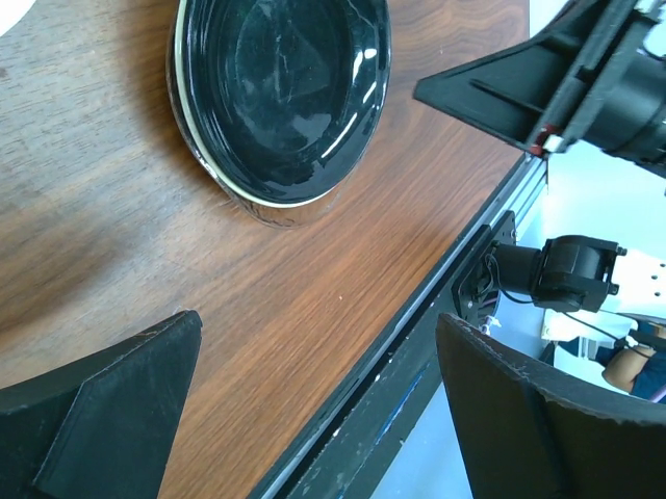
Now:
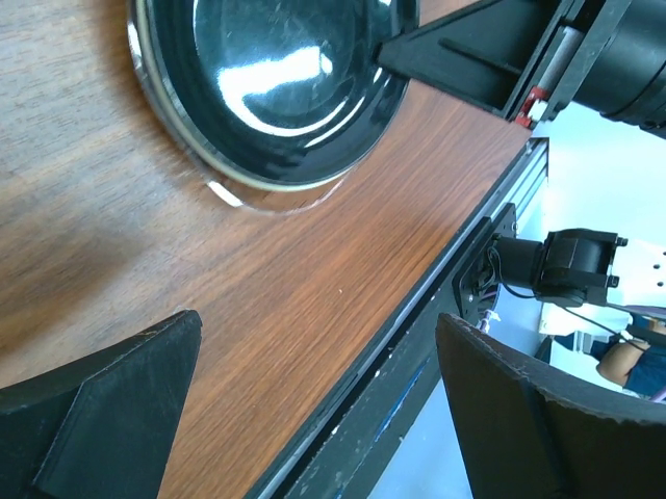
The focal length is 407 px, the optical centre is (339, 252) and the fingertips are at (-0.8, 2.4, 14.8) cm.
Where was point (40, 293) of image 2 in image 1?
[61, 300]
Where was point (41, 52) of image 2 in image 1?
[64, 83]
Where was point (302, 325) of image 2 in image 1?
[303, 331]
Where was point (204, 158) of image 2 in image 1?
[211, 175]
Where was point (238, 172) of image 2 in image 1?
[244, 190]
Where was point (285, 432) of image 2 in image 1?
[288, 434]
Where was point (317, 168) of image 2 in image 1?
[317, 183]
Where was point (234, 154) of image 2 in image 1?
[241, 175]
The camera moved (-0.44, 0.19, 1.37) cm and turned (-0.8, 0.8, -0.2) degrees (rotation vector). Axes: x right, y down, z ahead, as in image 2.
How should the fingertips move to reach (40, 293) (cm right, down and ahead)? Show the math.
In image 1: (61, 300)
Lens distortion: small
With the camera's turn undone = (61, 300) rotated by (0.8, -0.8, 0.2) degrees = (53, 294)
Disparity in x = 53 - 40 = 13 px
Pixels from centre = 53 - 339 = -286 px
Depth = (focal length * move right - pixels from centre * move ahead) / disparity = (407 * (-0.44) - (-286) * 1.37) / 13 = (-179.08 - (-391.82)) / 13 = 212.74 / 13 = 16.4 cm
Right of the camera: about -12.3 cm
Down from the camera: about 1.7 cm
Offset = (right, down, depth) - fingertips = (-12.3, 1.7, 16.4) - (-0.8, 2.4, 14.8) = (-11.5, -0.7, 1.6) cm
Would the fingertips close on that exact spot? no
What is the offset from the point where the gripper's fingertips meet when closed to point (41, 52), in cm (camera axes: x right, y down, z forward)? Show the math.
In image 1: (64, 83)
Lens distortion: small
With the camera's turn undone = (64, 83) rotated by (0.8, -0.8, 0.2) degrees = (55, 74)
Disparity in y = 74 - 52 = 22 px
Pixels from centre = 74 - 252 = -178 px
Depth = (focal length * move down - pixels from centre * move ahead) / disparity = (407 * 0.19 - (-178) * 1.37) / 22 = (77.33 - (-243.86)) / 22 = 321.19 / 22 = 14.6 cm
Right of the camera: about -10.9 cm
Down from the camera: about -7.3 cm
Offset = (right, down, depth) - fingertips = (-10.9, -7.3, 14.6) - (-0.8, 2.4, 14.8) = (-10.1, -9.7, -0.2) cm
Would the fingertips close on that exact spot? no
